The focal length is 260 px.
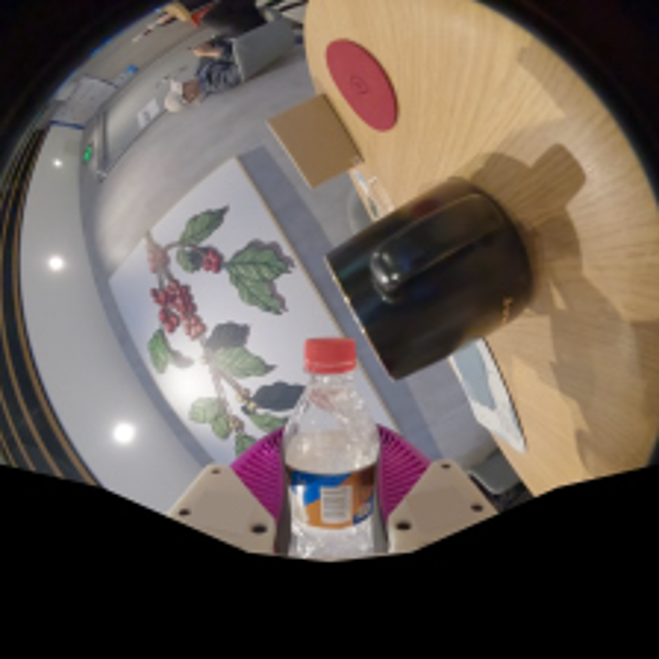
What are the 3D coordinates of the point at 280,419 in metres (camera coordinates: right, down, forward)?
(-0.269, 0.504, 1.347)

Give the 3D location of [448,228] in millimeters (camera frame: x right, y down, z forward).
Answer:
(57, -48, 107)

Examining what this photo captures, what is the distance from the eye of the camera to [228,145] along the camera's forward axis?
111.2cm

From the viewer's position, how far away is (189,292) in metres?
1.24

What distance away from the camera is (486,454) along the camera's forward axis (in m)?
1.42

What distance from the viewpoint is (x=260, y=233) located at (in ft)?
3.83

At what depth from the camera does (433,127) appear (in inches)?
5.48

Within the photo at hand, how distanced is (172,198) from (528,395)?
174.0 centimetres

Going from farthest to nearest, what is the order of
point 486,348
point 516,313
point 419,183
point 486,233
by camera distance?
point 486,348, point 419,183, point 516,313, point 486,233

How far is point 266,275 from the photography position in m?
1.21

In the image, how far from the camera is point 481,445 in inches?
55.39

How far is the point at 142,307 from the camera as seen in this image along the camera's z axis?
127.4 centimetres

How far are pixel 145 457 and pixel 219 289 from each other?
1.29m

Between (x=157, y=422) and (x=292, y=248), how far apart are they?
1.51m

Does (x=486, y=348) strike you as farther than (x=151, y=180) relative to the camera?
No

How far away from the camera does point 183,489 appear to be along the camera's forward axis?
4.428 ft

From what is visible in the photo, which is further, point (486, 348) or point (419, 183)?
point (486, 348)

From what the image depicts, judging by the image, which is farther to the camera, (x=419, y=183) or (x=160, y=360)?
(x=160, y=360)

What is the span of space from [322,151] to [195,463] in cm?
197.6

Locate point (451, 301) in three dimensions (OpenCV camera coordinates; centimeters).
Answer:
(6.3, -1.4, 12.2)

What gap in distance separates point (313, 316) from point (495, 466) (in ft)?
4.62

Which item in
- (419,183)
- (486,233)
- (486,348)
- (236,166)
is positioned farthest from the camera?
(236,166)

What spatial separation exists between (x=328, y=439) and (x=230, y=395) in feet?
4.51
